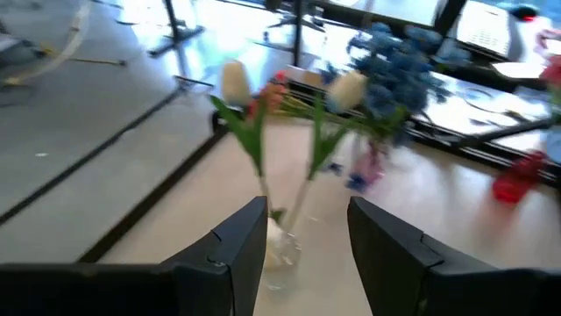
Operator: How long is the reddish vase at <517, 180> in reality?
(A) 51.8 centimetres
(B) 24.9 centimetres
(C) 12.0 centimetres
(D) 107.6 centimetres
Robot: C
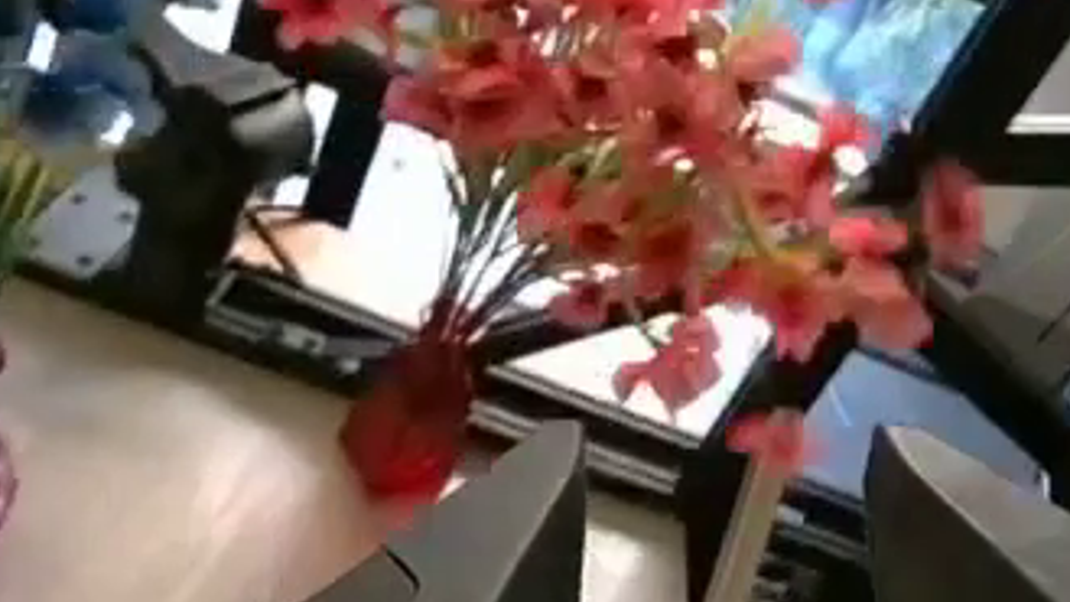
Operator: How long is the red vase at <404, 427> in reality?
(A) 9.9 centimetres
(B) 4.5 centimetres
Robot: A
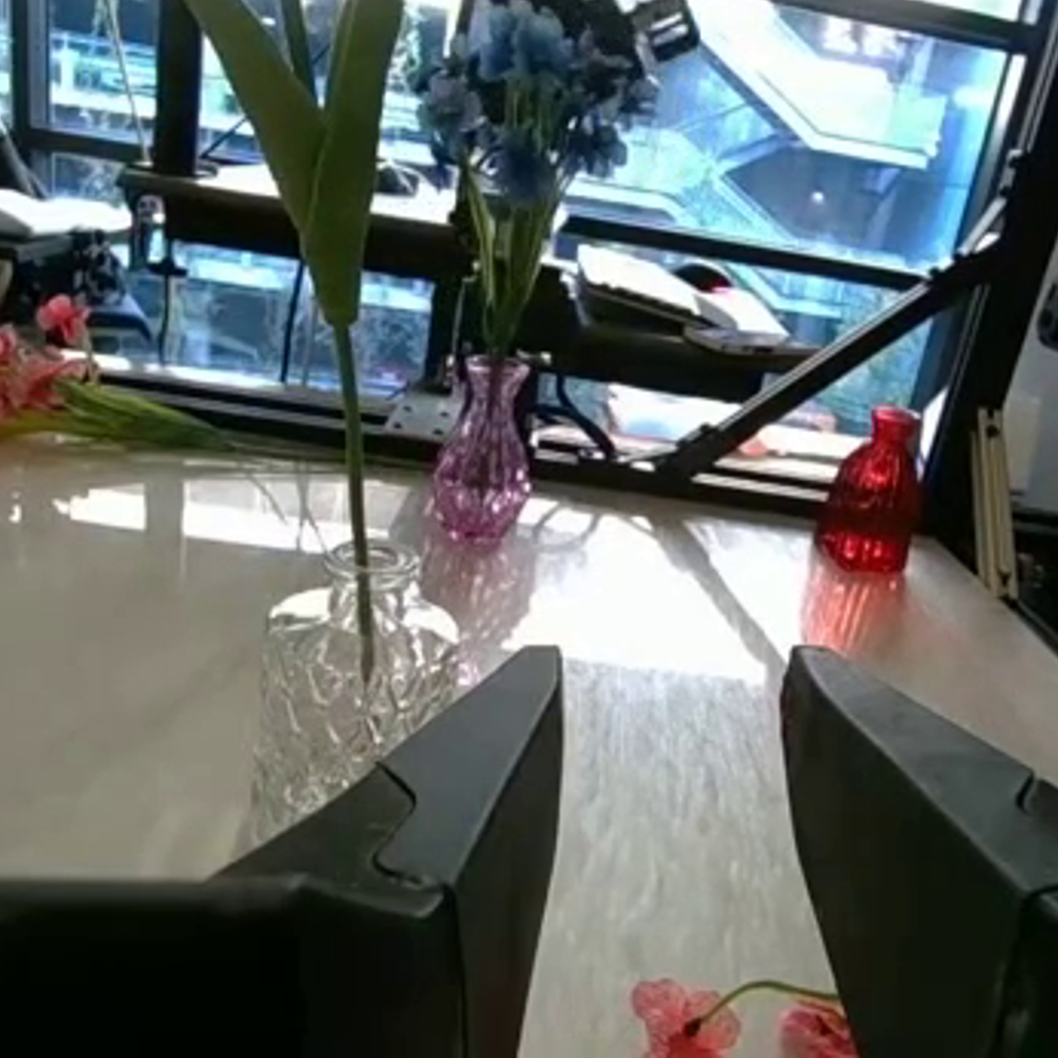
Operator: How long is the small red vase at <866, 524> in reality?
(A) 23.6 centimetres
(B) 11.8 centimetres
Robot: B
